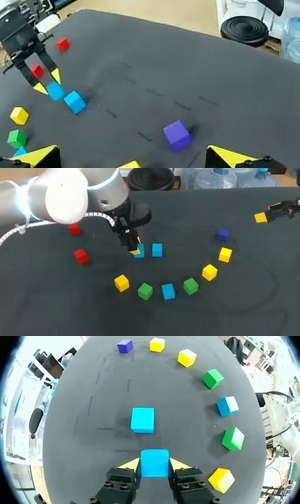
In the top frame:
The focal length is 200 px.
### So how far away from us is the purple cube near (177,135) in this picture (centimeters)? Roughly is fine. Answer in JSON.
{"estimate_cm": 27}

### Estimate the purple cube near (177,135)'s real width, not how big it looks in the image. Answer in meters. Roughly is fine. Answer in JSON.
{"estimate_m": 0.03}

